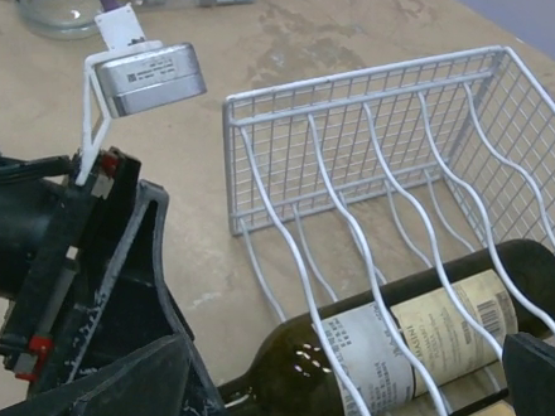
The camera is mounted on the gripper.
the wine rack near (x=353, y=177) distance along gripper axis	29 cm.
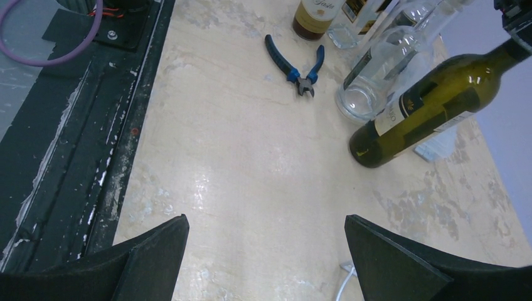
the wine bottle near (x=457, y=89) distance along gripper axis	19 cm.
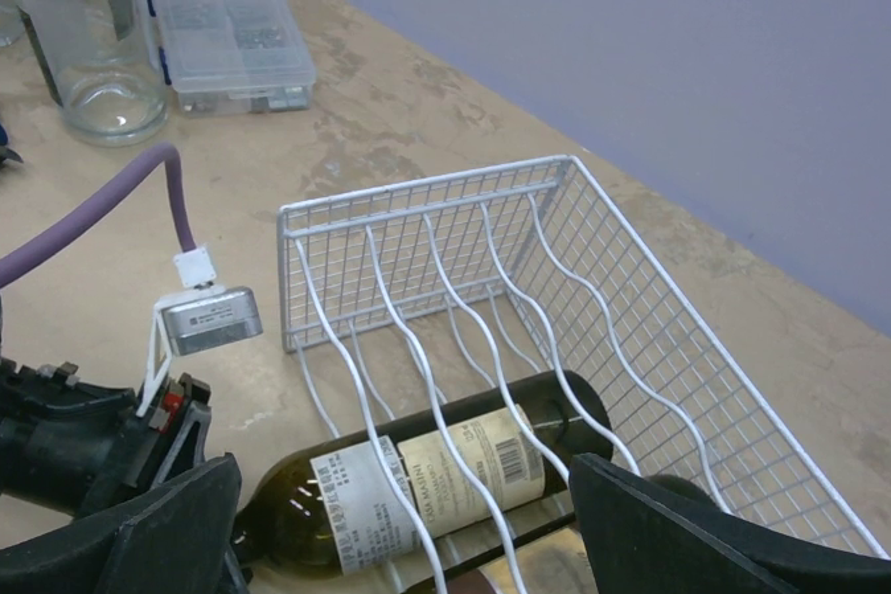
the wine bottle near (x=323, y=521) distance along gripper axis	7 cm.
